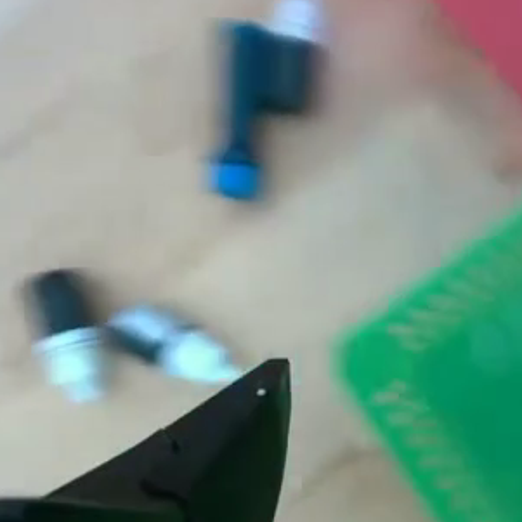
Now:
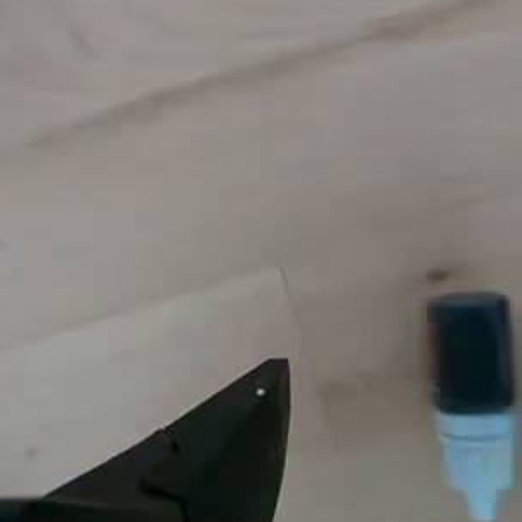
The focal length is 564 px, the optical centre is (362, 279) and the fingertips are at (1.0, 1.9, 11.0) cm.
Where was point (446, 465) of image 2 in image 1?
[43, 367]
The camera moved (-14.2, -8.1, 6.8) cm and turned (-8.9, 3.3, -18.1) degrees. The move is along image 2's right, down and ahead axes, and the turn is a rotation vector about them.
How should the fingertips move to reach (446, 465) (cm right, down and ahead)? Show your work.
In image 1: (43, 367)
Lens distortion: small
With the camera's turn undone = (43, 367) rotated by (8.9, -3.3, 18.1) degrees = (0, 169)
Disparity in x = 0 - 446 = -446 px
Pixels from centre = 0 - 362 = -362 px
Depth = (focal length * move right - pixels from centre * move ahead) / disparity = (564 * (-14.2) - (-362) * 6.8) / (-446) = (-8008.8 - (-2461.6)) / (-446) = -5547.2 / (-446) = 12.4 cm
Right of the camera = (x - centre x) * depth / focal length = (446 - 362) * 12.4 / 564 = 1.8 cm
Down from the camera = (y - centre y) * depth / focal length = (465 - 279) * 12.4 / 564 = 4.1 cm
From the fingertips = (right, down, depth) - fingertips = (1.8, 4.1, 12.4) - (1.0, 1.9, 11.0) = (0.8, 2.2, 1.4) cm
Between the fingers? no
